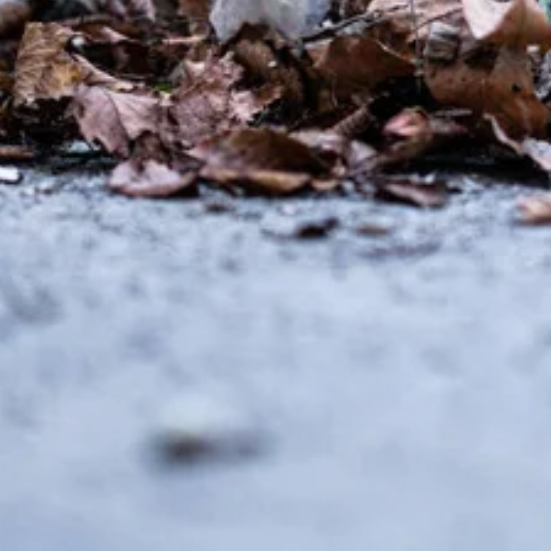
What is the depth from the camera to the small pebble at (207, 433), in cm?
133.7
